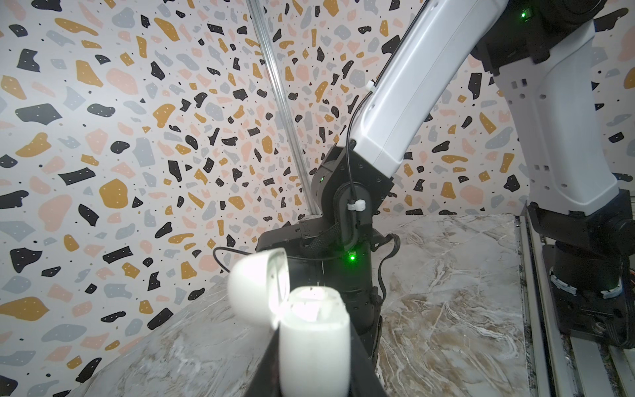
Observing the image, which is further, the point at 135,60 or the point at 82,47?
the point at 135,60

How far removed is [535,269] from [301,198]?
78.4cm

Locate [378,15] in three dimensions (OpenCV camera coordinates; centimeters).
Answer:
(18.9, -52.2, 64.1)

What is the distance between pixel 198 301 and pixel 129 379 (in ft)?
0.671

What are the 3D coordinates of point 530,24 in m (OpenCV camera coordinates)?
(0.202, -0.161, 0.208)

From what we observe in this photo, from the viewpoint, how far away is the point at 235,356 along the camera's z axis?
1.375 ft

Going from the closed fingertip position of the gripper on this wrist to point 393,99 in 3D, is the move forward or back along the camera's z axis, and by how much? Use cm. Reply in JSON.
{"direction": "forward", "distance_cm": 10.7}

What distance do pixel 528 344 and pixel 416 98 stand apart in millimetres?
338

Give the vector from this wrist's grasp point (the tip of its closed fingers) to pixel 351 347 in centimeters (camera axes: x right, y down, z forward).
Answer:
(1.4, -0.8, -1.9)

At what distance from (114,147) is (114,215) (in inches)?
6.05

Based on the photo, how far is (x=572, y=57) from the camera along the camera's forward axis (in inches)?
8.47

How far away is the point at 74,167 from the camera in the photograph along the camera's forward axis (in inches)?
19.10

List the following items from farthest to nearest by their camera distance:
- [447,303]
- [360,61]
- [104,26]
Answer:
[360,61] > [104,26] > [447,303]

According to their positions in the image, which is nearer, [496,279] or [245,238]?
[496,279]

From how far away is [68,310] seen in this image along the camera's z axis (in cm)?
47.7

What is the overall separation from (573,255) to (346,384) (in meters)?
0.454

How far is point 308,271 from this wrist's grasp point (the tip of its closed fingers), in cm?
13.7

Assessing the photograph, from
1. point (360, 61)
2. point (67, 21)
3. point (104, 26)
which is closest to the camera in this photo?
point (67, 21)

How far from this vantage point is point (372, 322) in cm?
26.3

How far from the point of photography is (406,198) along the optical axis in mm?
789

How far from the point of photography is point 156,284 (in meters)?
0.601

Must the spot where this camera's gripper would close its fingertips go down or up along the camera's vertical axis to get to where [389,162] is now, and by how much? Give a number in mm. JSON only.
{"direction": "up", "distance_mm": 92}

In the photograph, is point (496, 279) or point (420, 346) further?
point (496, 279)

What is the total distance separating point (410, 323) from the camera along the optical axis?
0.373 meters

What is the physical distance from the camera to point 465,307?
0.370 m

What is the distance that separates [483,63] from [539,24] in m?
0.061

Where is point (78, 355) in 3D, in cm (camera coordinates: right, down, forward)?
(-51.5, 29.8, 48.6)
